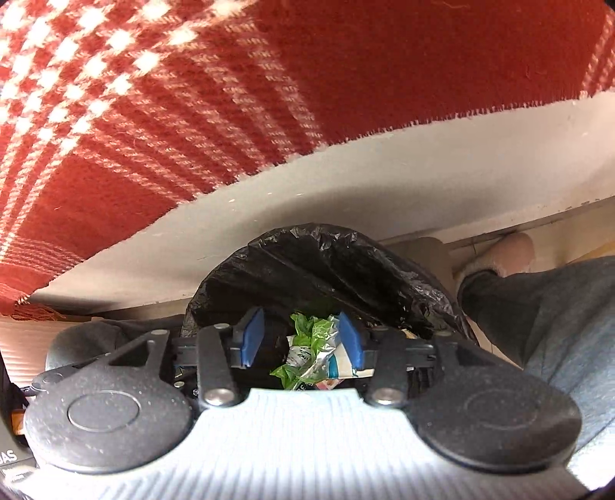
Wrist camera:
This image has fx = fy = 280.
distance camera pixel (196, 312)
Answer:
29.7 cm.
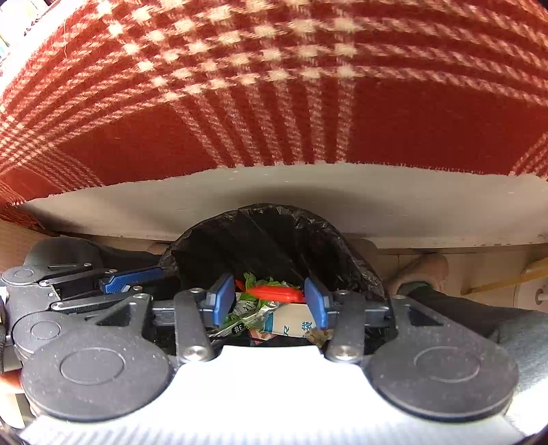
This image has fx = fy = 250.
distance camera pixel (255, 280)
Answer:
40.8 cm.
